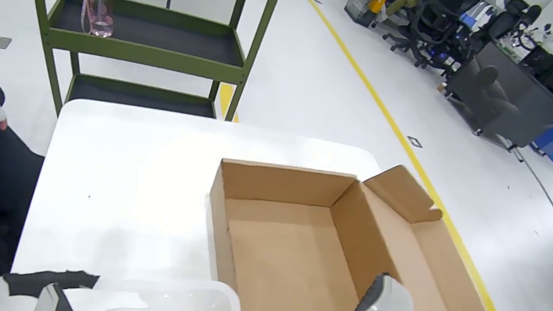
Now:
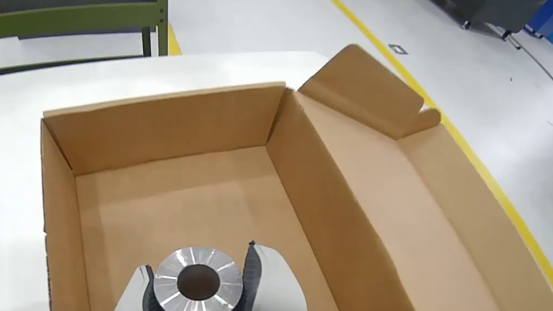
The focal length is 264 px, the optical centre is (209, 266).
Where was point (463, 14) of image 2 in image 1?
[477, 122]
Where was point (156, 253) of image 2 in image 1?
[260, 261]
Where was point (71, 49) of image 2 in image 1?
[145, 74]
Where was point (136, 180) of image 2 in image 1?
[249, 210]
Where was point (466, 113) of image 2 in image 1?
[463, 208]
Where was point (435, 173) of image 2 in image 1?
[432, 251]
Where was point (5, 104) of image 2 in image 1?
[161, 133]
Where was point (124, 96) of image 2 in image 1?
[241, 151]
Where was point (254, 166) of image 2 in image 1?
[321, 219]
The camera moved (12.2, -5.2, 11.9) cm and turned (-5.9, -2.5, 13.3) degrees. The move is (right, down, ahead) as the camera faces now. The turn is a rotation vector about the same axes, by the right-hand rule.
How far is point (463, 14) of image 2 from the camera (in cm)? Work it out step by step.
Match in image 1: (477, 122)
Lens distortion: too large to triangulate
Estimated depth ≈ 185.8 cm
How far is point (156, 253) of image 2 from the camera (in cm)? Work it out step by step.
Match in image 1: (260, 261)
Lens distortion: small
With the camera's turn undone = (260, 261) rotated by (5.9, 2.5, -13.3) degrees = (267, 221)
Parallax in x = 267 − 156 = 111 px
Pixels from centre = 267 − 209 = 58 px
Depth = (focal length × move right − pixels from centre × move ahead) / parallax = (264 × 12.2 − 58 × 11.9) / 111 = (3220.8 − 690.2) / 111 = 2530.6 / 111 = 22.8 cm
